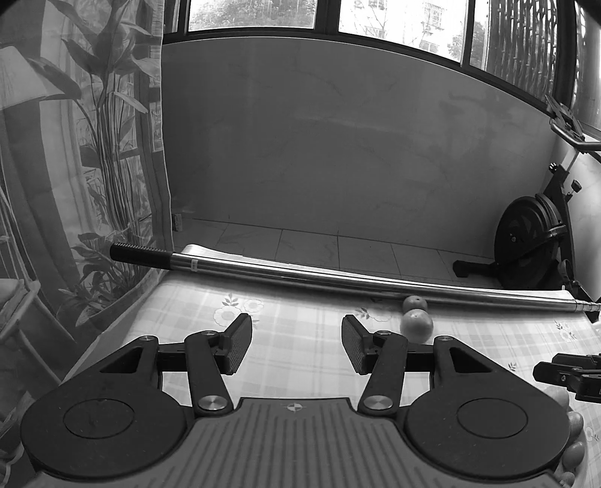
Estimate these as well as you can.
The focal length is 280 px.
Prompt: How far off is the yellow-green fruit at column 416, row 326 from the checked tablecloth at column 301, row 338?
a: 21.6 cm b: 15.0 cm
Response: b

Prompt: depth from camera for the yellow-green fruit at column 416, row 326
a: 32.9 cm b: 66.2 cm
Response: a

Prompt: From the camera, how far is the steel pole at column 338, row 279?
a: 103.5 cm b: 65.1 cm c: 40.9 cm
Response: c

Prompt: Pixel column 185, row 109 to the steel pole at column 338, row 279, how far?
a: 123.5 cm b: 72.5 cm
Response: a

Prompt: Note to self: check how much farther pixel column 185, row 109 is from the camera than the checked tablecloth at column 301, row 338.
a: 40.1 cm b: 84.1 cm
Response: b

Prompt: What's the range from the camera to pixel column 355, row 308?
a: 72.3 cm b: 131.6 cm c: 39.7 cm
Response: c

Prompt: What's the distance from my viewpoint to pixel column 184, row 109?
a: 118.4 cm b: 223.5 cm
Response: a

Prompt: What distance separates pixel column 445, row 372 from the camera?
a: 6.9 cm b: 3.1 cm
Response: a

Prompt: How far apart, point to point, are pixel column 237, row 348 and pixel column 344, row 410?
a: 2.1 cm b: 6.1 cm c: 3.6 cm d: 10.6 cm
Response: b

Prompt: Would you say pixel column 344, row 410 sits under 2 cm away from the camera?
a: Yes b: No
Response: b

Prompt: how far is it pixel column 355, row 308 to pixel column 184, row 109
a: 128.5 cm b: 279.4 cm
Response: a

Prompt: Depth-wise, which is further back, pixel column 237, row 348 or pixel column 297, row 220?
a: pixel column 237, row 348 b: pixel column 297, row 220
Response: b

